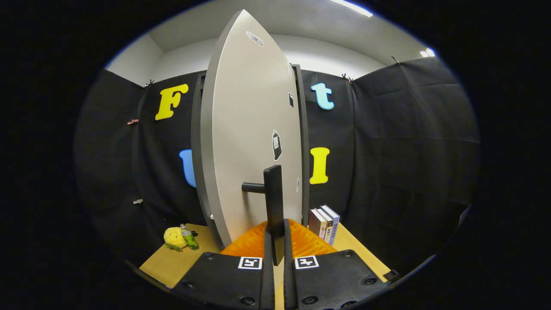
**What distance separates the small green bottle at <189, 239> from the camera?**
49.9 cm

**In terms of depth, which comes first from the camera: the spot at pixel <362, 160> or the spot at pixel <168, 148>?**
the spot at pixel <168, 148>

**Determine whether the spot at pixel <185, 222> is positioned at a distance of less than 43 cm from the camera.**
no

**The spot at pixel <352, 205> vs the spot at pixel <184, 134>: how much deeper into the scene is the first?**
35.0 cm

